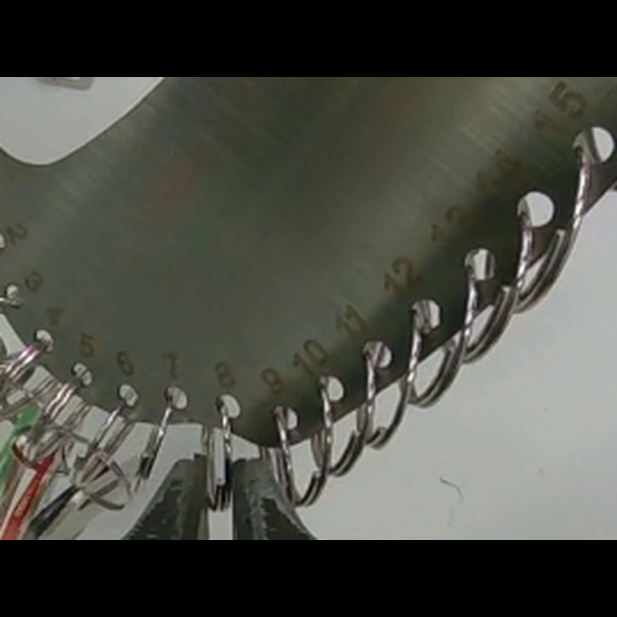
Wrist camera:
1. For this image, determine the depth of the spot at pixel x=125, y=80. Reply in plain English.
The camera depth at the spot at pixel x=125, y=80 is 15 inches.
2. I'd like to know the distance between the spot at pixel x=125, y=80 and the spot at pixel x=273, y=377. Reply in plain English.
The 3D distance between the spot at pixel x=125, y=80 and the spot at pixel x=273, y=377 comes to 10 inches.
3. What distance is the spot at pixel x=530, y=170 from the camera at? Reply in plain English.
Seen from the camera, the spot at pixel x=530, y=170 lies at a depth of 5 inches.
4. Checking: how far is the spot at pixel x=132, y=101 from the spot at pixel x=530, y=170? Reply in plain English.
The distance of the spot at pixel x=132, y=101 from the spot at pixel x=530, y=170 is about 11 inches.
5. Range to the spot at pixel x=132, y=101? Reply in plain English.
Looking through the camera, the spot at pixel x=132, y=101 is about 14 inches away.
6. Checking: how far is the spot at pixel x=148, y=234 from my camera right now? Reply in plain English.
From the lens, the spot at pixel x=148, y=234 is about 6 inches away.
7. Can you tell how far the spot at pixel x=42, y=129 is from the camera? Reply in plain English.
As far as I can tell, the spot at pixel x=42, y=129 is 13 inches from the camera.
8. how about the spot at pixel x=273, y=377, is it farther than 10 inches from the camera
no
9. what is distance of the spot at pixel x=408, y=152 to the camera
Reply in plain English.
The distance from the camera to the spot at pixel x=408, y=152 is 5 inches.
